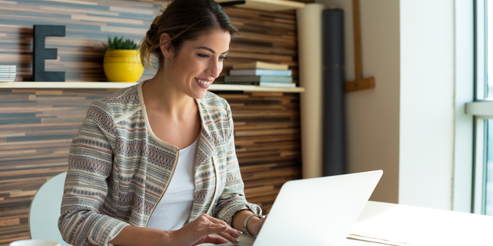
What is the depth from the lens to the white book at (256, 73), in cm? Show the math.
Edge pixels: (229, 72), (291, 73)
Actual span across the line of sight ≈ 39.1 cm
Span in the image = √((291 - 229)² + (73 - 72)²) = 62 px
Focal length ≈ 400 px
Distance = focal length × actual span / span in the image = 400 × 39.1 / 62 = 252.3 cm
